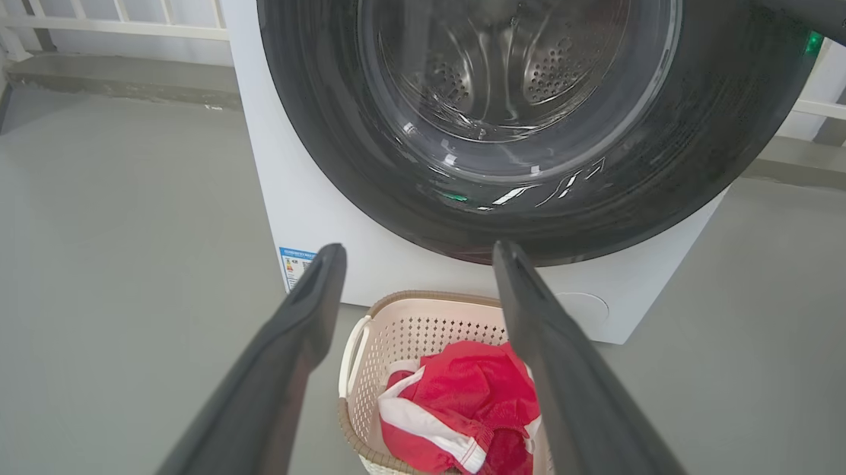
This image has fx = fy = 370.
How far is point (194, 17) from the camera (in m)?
1.204
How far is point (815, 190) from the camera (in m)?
1.160
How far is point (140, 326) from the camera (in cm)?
62.5
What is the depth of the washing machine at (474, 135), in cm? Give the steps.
True span ≈ 56.9 cm
Opposite edges: (250, 135), (771, 135)
Apparent span = 771 − 250 = 521 px
Distance from the camera = focal length × true span / apparent span = 370 × 56.9 / 521 = 40.4 cm
